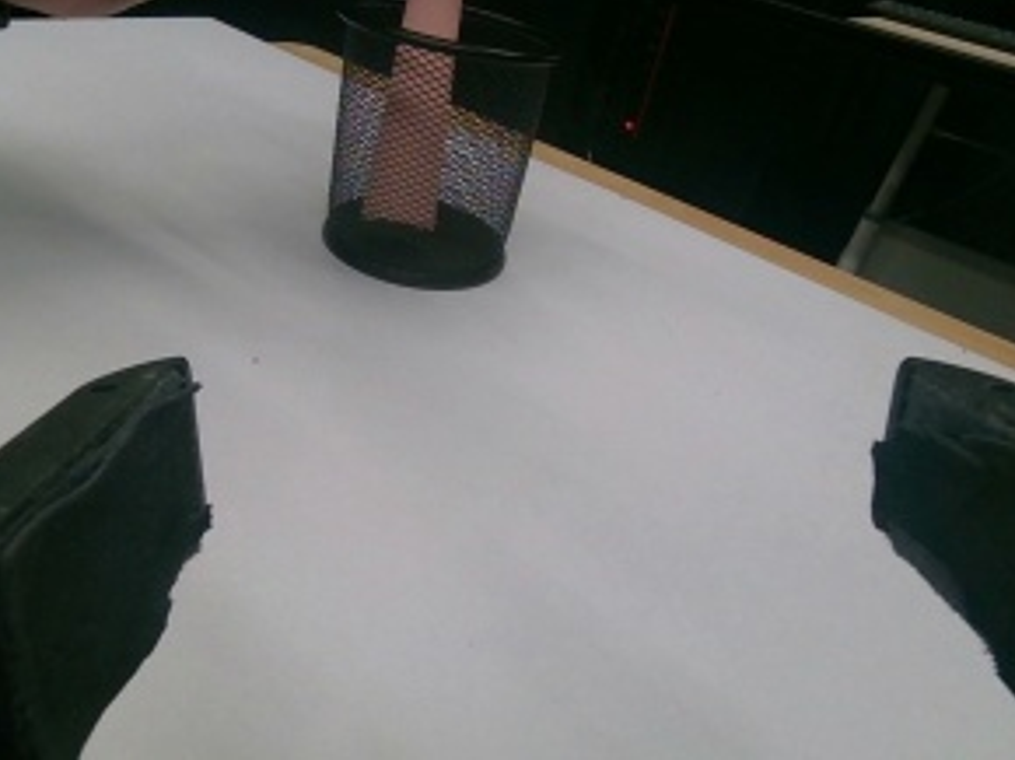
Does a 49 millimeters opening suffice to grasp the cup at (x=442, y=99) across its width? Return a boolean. false
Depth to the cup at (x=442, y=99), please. approximately 27.8 centimeters
